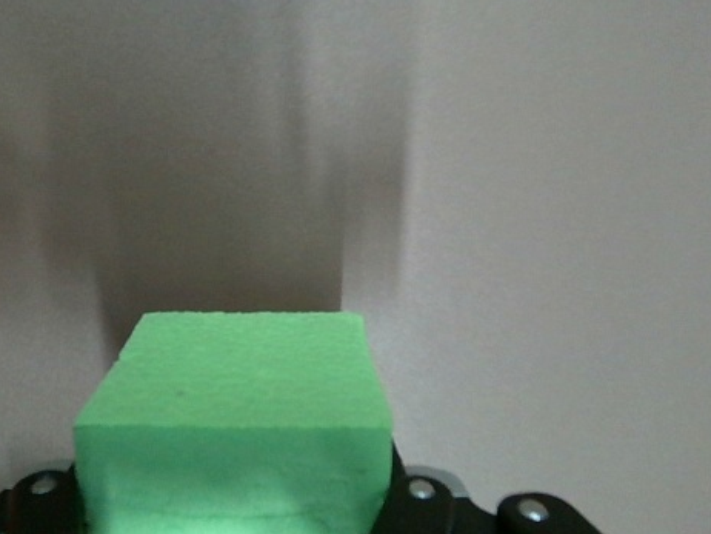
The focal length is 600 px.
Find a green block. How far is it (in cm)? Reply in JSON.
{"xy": [231, 434], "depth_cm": 10.9}
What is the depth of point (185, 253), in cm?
17.5
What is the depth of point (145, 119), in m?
0.165
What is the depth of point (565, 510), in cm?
10.7
